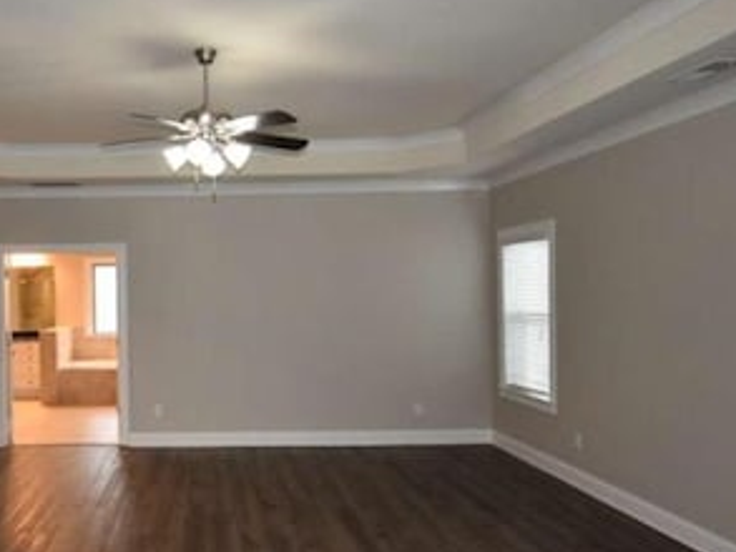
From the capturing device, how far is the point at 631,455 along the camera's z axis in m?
5.07

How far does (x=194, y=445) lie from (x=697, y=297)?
428cm

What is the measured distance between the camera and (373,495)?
5.23 metres

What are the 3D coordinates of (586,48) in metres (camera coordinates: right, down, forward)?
(1.12, -1.24, 4.27)

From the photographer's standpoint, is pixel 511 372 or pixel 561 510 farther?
pixel 511 372

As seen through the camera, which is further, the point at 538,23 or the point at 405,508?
the point at 405,508

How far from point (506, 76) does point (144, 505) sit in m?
3.75

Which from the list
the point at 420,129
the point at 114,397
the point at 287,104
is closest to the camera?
the point at 287,104

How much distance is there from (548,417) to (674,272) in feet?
6.18

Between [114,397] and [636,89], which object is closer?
[636,89]

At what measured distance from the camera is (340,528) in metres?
4.47

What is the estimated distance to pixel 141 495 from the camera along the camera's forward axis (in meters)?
4.89

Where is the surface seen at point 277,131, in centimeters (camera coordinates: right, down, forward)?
(-79, -119, 575)

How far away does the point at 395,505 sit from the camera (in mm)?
5007

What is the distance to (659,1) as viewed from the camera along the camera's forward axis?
367 cm

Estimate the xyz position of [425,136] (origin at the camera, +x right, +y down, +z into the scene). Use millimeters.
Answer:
(419, -1194, 6313)

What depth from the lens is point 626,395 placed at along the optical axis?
513 cm

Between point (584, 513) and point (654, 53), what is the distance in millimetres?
2921

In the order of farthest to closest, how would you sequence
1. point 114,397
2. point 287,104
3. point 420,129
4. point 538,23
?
point 114,397 > point 420,129 > point 287,104 > point 538,23

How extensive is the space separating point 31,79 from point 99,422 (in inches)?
193

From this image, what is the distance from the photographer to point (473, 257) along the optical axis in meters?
7.11

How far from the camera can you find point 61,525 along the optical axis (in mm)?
4131

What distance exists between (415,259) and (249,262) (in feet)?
5.23
